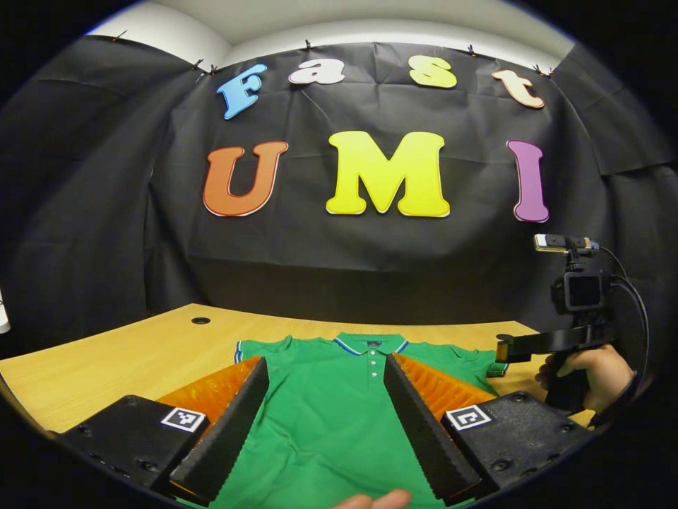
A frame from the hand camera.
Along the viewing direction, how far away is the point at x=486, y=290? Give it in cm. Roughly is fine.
57 cm.
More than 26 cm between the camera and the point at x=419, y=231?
Yes.
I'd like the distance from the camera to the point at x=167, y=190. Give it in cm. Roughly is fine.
63 cm.
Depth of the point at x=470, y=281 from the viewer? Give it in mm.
571 mm.
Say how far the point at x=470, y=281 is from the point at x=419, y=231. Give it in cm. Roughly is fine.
23 cm.
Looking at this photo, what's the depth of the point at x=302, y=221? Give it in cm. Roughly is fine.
60 cm.
